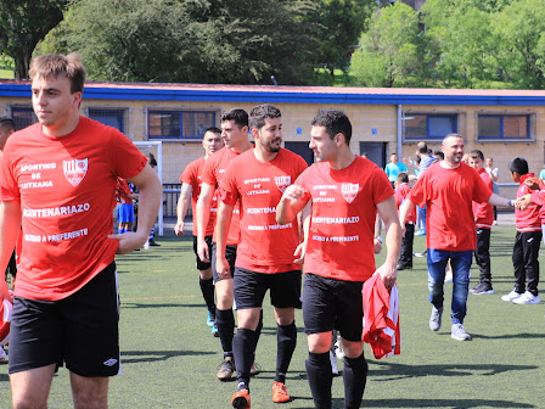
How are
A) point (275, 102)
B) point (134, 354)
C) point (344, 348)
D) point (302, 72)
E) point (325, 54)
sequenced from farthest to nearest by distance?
1. point (325, 54)
2. point (302, 72)
3. point (275, 102)
4. point (134, 354)
5. point (344, 348)

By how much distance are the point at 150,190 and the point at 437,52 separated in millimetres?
68394

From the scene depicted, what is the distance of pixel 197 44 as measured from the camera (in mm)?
43671

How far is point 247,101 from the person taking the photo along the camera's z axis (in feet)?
99.1

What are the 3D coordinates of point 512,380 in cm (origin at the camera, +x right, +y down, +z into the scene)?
(207, 152, 758)

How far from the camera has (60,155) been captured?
428 centimetres

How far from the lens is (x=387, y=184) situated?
5.86m

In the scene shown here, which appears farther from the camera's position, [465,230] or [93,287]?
[465,230]

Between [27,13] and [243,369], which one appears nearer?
[243,369]

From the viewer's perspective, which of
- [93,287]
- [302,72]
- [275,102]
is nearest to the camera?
[93,287]

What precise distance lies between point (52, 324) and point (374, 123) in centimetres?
2888

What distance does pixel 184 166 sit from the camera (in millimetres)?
30181

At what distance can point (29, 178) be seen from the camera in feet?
14.1

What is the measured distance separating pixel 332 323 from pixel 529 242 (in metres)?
7.29

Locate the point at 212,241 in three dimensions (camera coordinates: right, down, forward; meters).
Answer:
(-0.60, 0.37, 8.69)

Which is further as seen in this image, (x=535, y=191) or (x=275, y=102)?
(x=275, y=102)

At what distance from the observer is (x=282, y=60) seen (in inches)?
1854

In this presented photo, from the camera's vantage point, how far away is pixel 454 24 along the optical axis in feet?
222

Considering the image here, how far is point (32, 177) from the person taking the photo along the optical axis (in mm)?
4284

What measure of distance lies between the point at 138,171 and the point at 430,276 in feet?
19.3

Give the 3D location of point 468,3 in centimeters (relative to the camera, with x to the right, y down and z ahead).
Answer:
(1763, -1808, 7865)

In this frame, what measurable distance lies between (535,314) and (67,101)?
8.56 m

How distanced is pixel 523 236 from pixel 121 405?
761 cm
